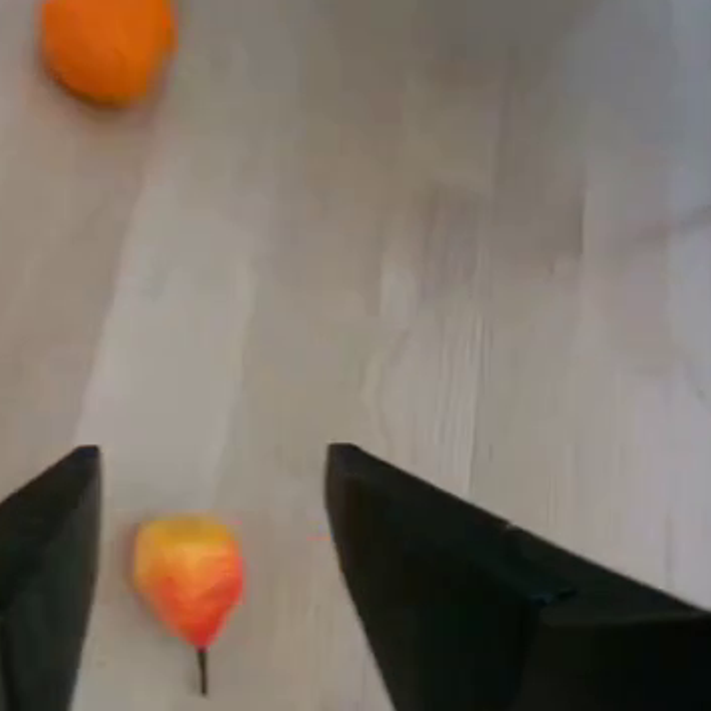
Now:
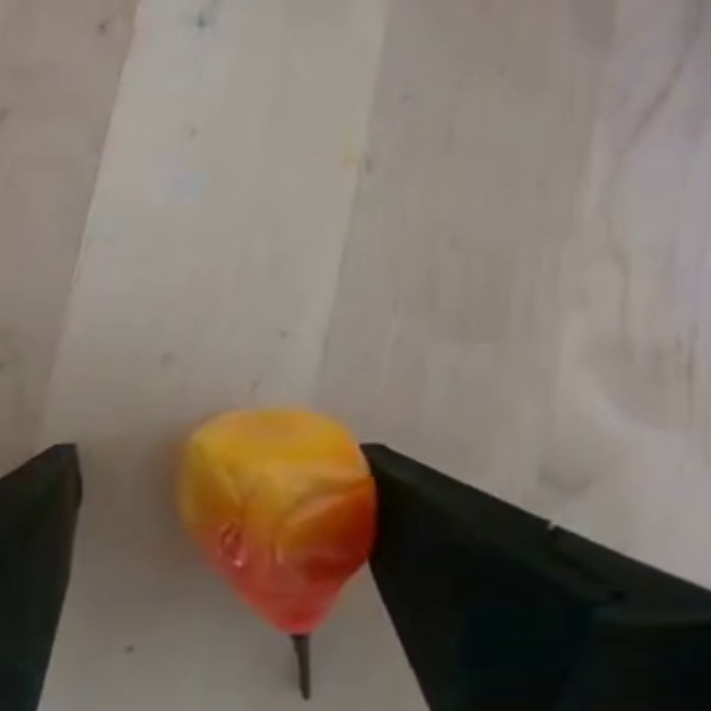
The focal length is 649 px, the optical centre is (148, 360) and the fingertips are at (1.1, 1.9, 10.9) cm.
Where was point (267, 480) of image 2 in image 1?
[186, 554]
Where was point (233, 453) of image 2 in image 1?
[169, 537]
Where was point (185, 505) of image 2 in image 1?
[141, 567]
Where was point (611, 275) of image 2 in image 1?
[381, 441]
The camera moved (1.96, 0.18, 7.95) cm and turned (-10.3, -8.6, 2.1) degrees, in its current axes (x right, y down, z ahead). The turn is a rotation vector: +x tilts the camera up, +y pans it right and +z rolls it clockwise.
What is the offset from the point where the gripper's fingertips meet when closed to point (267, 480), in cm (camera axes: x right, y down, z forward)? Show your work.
In image 1: (186, 554)
Lens distortion: small
With the camera's turn undone = (186, 554) rotated by (10.3, 8.6, -2.1) degrees = (287, 431)
Shift in y = 431 - 480 = -49 px
Pixels from centre = 431 - 360 = 71 px
Depth = (focal length * move down - pixels from centre * move ahead) / shift = (649 * 0.18 - 71 * 7.95) / (-49) = (116.82 - 564.45) / (-49) = -447.63 / (-49) = 9.1 cm
Right of the camera = (x - centre x) * depth / focal length = (267 - 148) * 9.1 / 649 = 1.7 cm
Down from the camera = (y - centre y) * depth / focal length = (480 - 360) * 9.1 / 649 = 1.7 cm
Offset = (right, down, depth) - fingertips = (1.7, 1.7, 9.1) - (1.1, 1.9, 10.9) = (0.6, -0.2, -1.8) cm
If I closed now, would that point be between the fingertips? yes
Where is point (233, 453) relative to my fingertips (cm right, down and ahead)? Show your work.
In image 1: (169, 537)
Lens distortion: small
With the camera's turn undone = (169, 537) rotated by (10.3, 8.6, -2.1) degrees = (270, 415)
Shift in y = 415 - 453 = -38 px
Pixels from centre = 415 - 360 = 55 px
Depth = (focal length * move down - pixels from centre * move ahead) / shift = (649 * 0.18 - 55 * 7.95) / (-38) = (116.82 - 437.25) / (-38) = -320.43 / (-38) = 8.4 cm
Right of the camera = (x - centre x) * depth / focal length = (233 - 148) * 8.4 / 649 = 1.1 cm
Down from the camera = (y - centre y) * depth / focal length = (453 - 360) * 8.4 / 649 = 1.2 cm
Offset = (right, down, depth) - fingertips = (1.1, 1.2, 8.4) - (1.1, 1.9, 10.9) = (0.0, -0.7, -2.5) cm
If I closed now, would that point be between the fingertips? maybe
